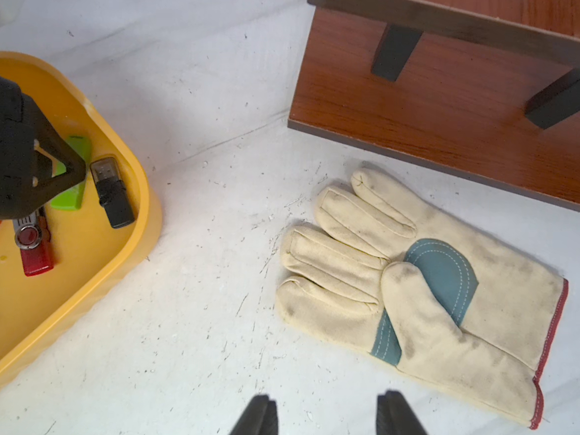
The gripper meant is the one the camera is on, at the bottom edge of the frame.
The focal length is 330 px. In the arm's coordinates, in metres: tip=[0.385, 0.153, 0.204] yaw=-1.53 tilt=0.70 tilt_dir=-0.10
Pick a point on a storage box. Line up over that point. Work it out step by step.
Storage box: pixel (122, 260)
Going straight down, the gripper lands at: (299, 343)
Offset right in the image: about -0.114 m
Offset up in the image: about 0.052 m
Image right, in the arm's axes = (cos(yaw), sin(yaw)) = (cos(-1.53), sin(-1.53)) = (0.041, -0.999)
Image up, in the arm's axes = (-sin(yaw), cos(yaw)) = (0.999, 0.041)
Move = offset right * image right + offset up * image up = -0.114 * (0.041, -0.999) + 0.052 * (0.999, 0.041) = (0.047, 0.116) m
Goal = tip + move = (0.385, 0.153) + (0.047, 0.116) = (0.432, 0.269) m
Distance to move = sqrt(0.047^2 + 0.116^2) = 0.125 m
Lined up before the move (within 0.02 m)? 0.125 >= 0.02, so no
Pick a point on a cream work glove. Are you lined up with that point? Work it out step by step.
Cream work glove: pixel (421, 301)
Going straight down, the gripper lands at: (299, 343)
Offset right in the image: about 0.098 m
Offset up in the image: about 0.033 m
Image right, in the arm's axes = (cos(yaw), sin(yaw)) = (cos(-1.53), sin(-1.53)) = (0.041, -0.999)
Image up, in the arm's axes = (-sin(yaw), cos(yaw)) = (0.999, 0.041)
Move = offset right * image right + offset up * image up = 0.098 * (0.041, -0.999) + 0.033 * (0.999, 0.041) = (0.037, -0.097) m
Goal = tip + move = (0.385, 0.153) + (0.037, -0.097) = (0.422, 0.056) m
Distance to move = sqrt(0.037^2 + (-0.097)^2) = 0.104 m
Lined up (within 0.02 m)? 0.104 >= 0.02, so no
